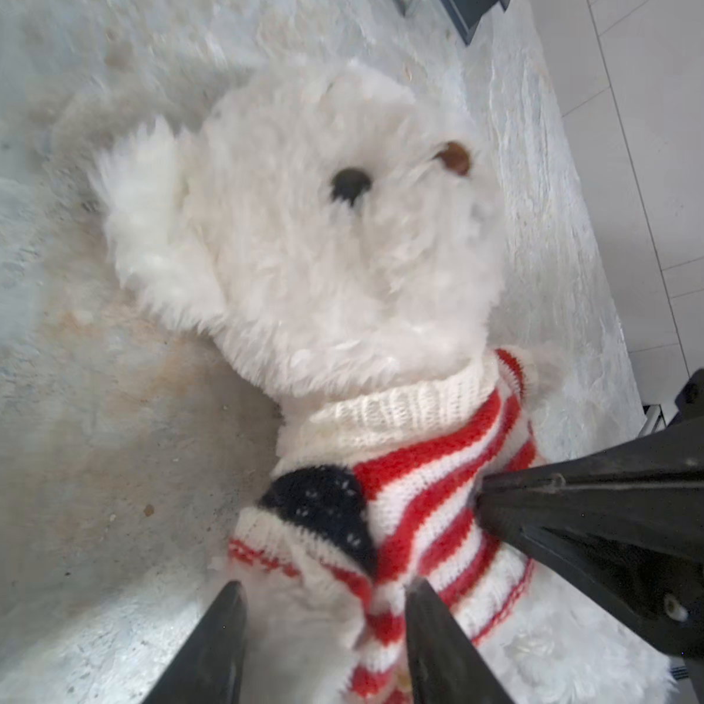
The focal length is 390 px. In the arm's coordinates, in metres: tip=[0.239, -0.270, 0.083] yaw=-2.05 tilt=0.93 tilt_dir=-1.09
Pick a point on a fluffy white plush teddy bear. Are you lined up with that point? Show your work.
Fluffy white plush teddy bear: at (303, 228)
Where the gripper would land if lowered vertically: (312, 599)
Gap right in the image ≈ -0.006 m
Gap up in the image ≈ 0.094 m
Image right, in the arm's axes = (cos(yaw), sin(yaw)) = (cos(-2.05), sin(-2.05)) = (-0.461, -0.887)
Image up, in the arm's axes = (-sin(yaw), cos(yaw)) = (0.887, -0.461)
Move = gap right × image right + gap up × image up = -0.006 × (-0.461, -0.887) + 0.094 × (0.887, -0.461) = (0.086, -0.038) m
Goal = tip + move = (0.239, -0.270) + (0.086, -0.038) = (0.325, -0.308) m
Length of the move = √(0.086² + (-0.038)²) = 0.094 m
Lined up (within 0.02 m)? 0.094 ≥ 0.02, so no
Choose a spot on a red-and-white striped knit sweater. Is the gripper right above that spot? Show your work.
Red-and-white striped knit sweater: at (365, 502)
Where the gripper would land if lowered vertically: (312, 599)
Gap right in the image ≈ 0.015 m
Gap up in the image ≈ 0.021 m
Image right, in the arm's axes = (cos(yaw), sin(yaw)) = (cos(-2.05), sin(-2.05)) = (-0.461, -0.887)
Image up, in the arm's axes = (-sin(yaw), cos(yaw)) = (0.887, -0.461)
Move = gap right × image right + gap up × image up = 0.015 × (-0.461, -0.887) + 0.021 × (0.887, -0.461) = (0.012, -0.023) m
Goal = tip + move = (0.239, -0.270) + (0.012, -0.023) = (0.251, -0.293) m
Length of the move = √(0.012² + (-0.023)²) = 0.026 m
Lined up (within 0.02 m)? 0.026 ≥ 0.02, so no
